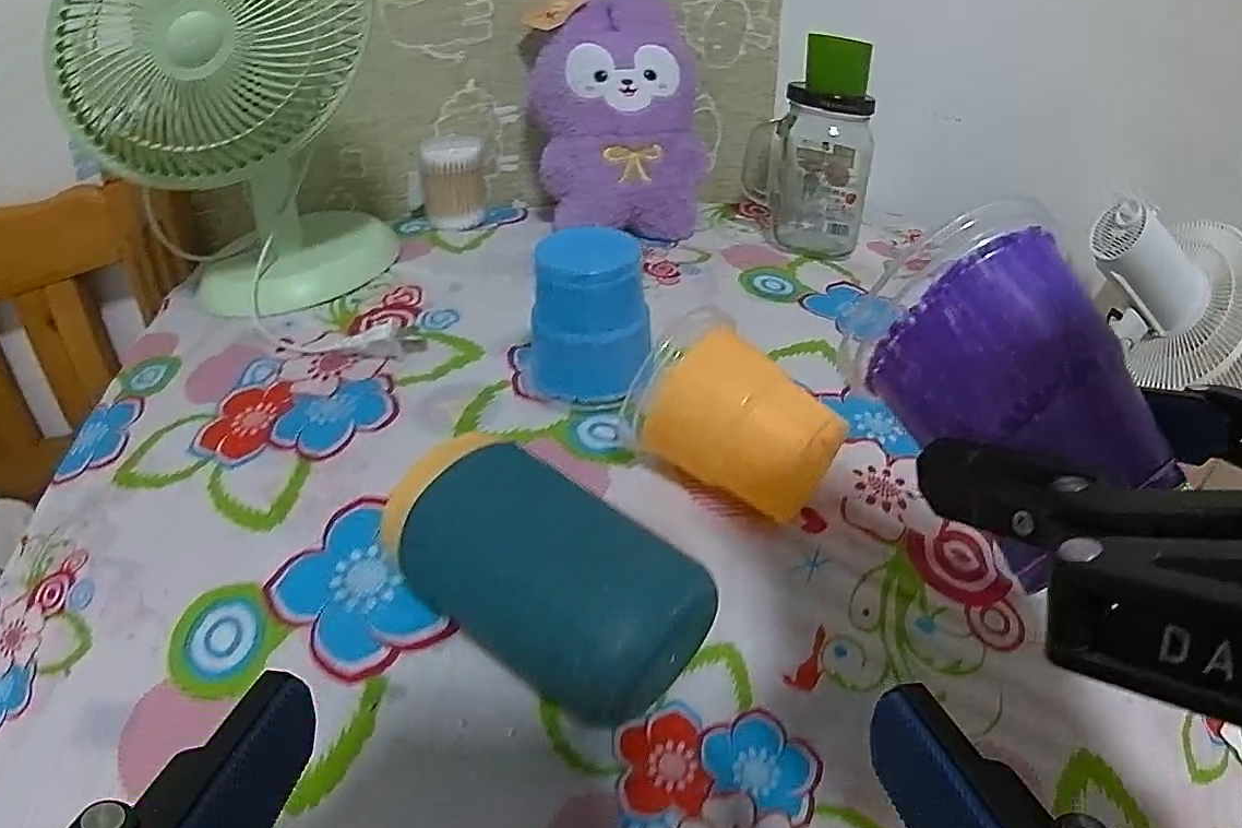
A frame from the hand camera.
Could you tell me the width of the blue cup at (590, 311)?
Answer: Roughly 5.7 cm
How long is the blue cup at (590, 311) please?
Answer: Roughly 9.1 cm
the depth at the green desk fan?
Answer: Roughly 26.7 cm
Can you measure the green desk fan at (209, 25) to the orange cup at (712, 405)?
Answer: Roughly 34.8 cm
